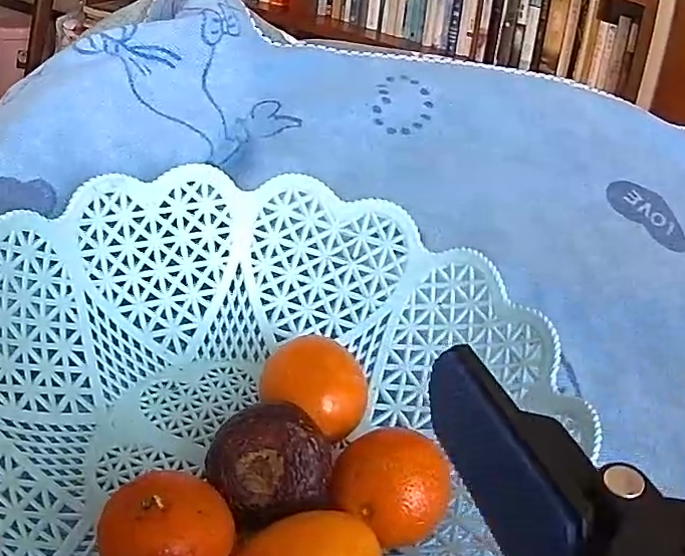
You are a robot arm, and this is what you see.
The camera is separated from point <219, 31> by 34 centimetres.
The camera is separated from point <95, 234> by 22 centimetres.
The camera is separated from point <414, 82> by 48 centimetres.
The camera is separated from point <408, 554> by 19 centimetres.
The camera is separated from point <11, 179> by 22 centimetres.
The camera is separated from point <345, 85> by 47 centimetres.
